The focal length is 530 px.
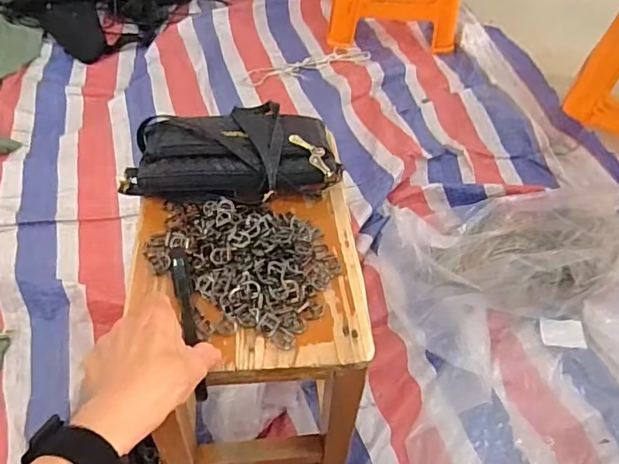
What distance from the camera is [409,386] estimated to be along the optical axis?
2.834 feet

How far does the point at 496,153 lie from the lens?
1.293 metres

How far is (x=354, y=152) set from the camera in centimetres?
123.7

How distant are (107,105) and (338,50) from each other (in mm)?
660

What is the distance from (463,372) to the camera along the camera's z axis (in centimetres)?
86.1

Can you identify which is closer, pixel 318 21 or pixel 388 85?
pixel 388 85

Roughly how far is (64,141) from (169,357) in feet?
3.289

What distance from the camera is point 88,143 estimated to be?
47.71 inches

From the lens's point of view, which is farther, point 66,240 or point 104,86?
point 104,86

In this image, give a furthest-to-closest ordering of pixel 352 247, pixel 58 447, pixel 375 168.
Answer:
1. pixel 375 168
2. pixel 352 247
3. pixel 58 447

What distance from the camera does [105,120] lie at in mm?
1252

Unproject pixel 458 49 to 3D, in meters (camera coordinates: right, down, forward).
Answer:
(0.435, -0.536, 1.570)

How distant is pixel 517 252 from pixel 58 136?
1.017m

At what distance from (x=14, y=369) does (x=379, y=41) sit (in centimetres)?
128.4

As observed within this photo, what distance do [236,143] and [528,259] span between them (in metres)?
0.625

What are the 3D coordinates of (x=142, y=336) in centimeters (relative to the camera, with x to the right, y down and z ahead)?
(-12.0, 7.5, 38.0)

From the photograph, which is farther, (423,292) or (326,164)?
(423,292)

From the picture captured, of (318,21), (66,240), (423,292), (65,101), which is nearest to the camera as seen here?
(423,292)

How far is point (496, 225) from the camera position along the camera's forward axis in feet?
3.324

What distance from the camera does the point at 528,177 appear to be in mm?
1261

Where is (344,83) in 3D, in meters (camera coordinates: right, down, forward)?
(0.090, -0.386, 1.390)

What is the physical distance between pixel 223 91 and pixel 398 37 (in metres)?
0.585

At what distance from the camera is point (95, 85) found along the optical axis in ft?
4.449
